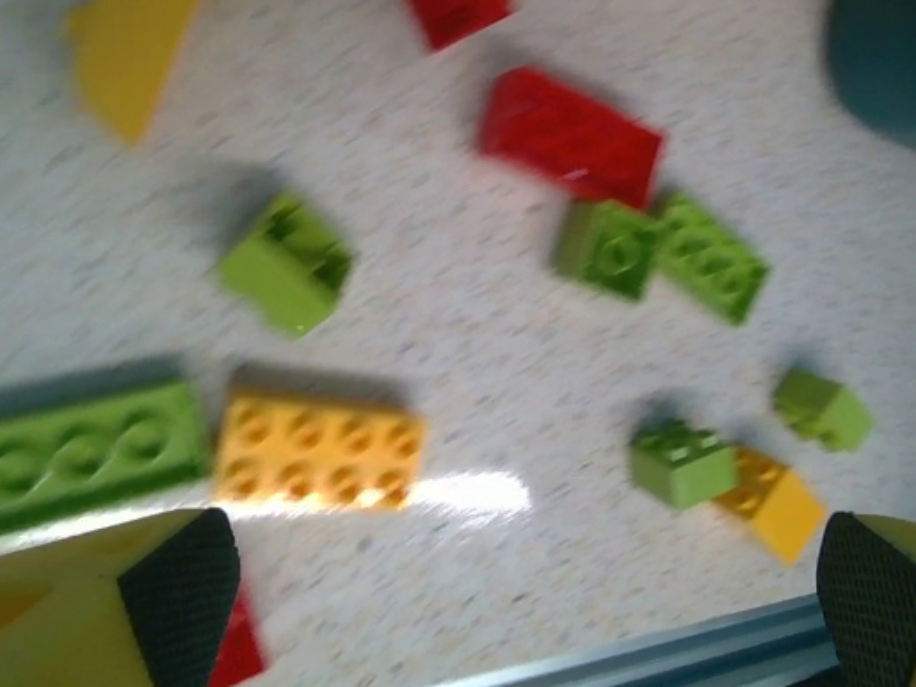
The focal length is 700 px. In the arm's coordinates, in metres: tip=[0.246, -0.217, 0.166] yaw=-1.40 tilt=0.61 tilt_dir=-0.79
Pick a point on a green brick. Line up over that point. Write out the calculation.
Green brick: pixel (41, 467)
Where the gripper would land: (297, 341)
Error right in the image ~ -0.073 m
Error up in the image ~ -0.027 m
Image right, in the arm's axes = (cos(yaw), sin(yaw)) = (cos(-1.40), sin(-1.40)) = (0.170, -0.985)
Image up, in the arm's axes = (-sin(yaw), cos(yaw)) = (0.985, 0.170)
Move = error right * image right + error up * image up = -0.073 * (0.170, -0.985) + (-0.027) * (0.985, 0.170) = (-0.039, 0.067) m
Target = tip + move = (0.246, -0.217) + (-0.039, 0.067) = (0.207, -0.150) m
Distance to move = sqrt((-0.039)**2 + 0.067**2) = 0.078 m
Lined up before moving (within 0.02 m)? 0.078 >= 0.02, so no
